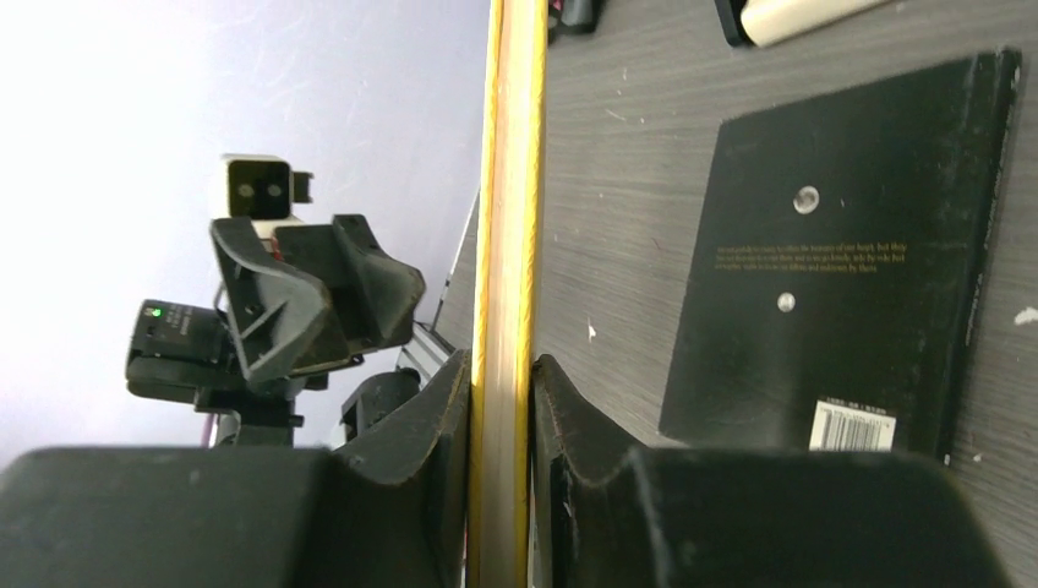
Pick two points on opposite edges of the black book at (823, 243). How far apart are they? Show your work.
True size ≈ 15.2 cm
Edges: (700, 222), (984, 271)
Apparent size = √((984 - 700)² + (271 - 222)²) = 288 px
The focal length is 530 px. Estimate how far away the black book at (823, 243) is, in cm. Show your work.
Depth = focal length × true size / apparent size = 530 × 15.2 / 288 = 28.0 cm
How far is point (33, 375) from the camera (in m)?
0.614
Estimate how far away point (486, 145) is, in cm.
12.4
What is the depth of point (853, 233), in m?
0.266
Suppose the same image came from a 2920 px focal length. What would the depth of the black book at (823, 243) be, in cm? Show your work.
Depth = focal length × true size / apparent size = 2920 × 15.2 / 288 = 154.1 cm
